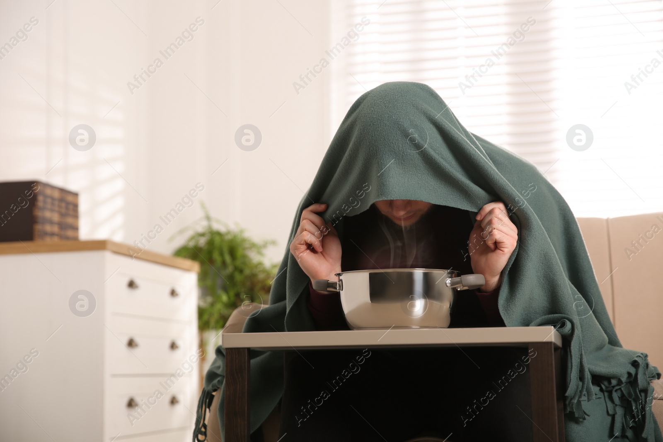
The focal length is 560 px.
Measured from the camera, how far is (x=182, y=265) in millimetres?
2359

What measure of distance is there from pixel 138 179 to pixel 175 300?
1.12 meters

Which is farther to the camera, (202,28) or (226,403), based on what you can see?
(202,28)

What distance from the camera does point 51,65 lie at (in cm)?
259

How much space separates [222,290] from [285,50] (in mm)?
1382

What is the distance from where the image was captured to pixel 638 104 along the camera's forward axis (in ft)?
8.92

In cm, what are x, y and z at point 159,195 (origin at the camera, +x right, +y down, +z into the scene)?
(-98, -15, 321)

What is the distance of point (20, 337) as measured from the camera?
1806mm

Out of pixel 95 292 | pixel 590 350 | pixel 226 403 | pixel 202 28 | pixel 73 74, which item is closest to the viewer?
pixel 226 403

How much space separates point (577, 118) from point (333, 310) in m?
2.31

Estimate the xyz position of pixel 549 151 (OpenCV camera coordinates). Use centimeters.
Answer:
(109, -35, 279)

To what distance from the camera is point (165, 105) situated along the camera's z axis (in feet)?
10.7

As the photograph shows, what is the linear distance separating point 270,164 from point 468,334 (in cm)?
257

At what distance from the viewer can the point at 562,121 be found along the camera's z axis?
280 centimetres

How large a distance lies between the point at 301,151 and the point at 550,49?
4.56ft

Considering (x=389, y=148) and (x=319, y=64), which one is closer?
(x=389, y=148)

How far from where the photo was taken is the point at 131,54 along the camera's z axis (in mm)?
3184

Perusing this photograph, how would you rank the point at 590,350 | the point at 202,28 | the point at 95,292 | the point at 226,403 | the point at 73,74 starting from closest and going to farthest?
the point at 226,403, the point at 590,350, the point at 95,292, the point at 73,74, the point at 202,28

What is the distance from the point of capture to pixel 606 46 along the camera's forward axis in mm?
2793

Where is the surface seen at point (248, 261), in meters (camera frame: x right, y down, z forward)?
(-0.44, 0.21, 2.96)

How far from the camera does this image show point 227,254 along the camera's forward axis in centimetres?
290

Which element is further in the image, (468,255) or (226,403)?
(468,255)

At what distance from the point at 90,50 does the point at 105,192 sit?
727 millimetres
